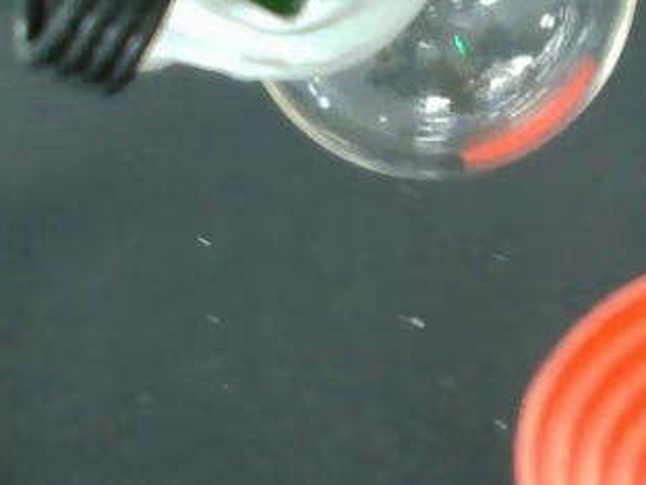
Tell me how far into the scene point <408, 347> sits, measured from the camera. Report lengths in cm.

The depth is 32.3 cm.

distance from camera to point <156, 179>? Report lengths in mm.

407 mm.

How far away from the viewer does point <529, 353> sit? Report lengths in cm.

30.9 cm, roughly.

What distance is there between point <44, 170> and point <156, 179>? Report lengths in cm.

4.5 cm or so.

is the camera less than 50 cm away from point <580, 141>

Yep.

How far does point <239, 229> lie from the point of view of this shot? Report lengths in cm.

Around 37.7 cm.

